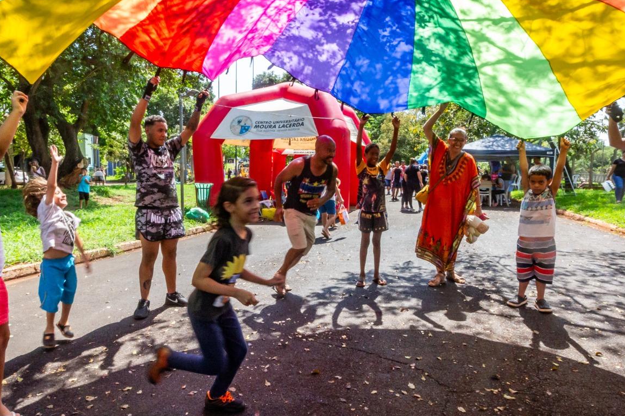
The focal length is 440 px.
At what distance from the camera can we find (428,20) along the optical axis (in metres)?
4.26

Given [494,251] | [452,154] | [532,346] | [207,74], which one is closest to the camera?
[532,346]

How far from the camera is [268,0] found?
424 centimetres

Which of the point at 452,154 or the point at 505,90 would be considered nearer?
the point at 505,90

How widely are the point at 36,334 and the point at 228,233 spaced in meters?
2.78

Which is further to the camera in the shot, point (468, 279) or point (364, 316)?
point (468, 279)

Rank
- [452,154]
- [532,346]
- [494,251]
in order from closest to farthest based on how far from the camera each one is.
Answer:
[532,346] < [452,154] < [494,251]

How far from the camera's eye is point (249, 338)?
409 centimetres

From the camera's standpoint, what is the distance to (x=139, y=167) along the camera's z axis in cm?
454

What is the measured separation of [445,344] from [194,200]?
1738cm

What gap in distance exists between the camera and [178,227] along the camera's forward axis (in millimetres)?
4701

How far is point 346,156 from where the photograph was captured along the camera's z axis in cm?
1321

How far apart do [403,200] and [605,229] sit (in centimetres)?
686

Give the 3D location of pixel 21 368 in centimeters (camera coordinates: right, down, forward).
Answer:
(-236, 130, 342)

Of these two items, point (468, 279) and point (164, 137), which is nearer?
point (164, 137)

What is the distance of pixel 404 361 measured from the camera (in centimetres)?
362

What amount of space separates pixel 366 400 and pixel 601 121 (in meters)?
22.5

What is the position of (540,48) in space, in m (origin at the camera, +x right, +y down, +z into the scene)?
(1.91, -1.35, 3.79)

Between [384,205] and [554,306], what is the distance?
2261 mm

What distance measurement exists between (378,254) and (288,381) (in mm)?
3010

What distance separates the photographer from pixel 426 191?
6023 mm

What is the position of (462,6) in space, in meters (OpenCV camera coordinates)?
(1.32, -1.78, 3.94)

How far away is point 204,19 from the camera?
13.7 feet
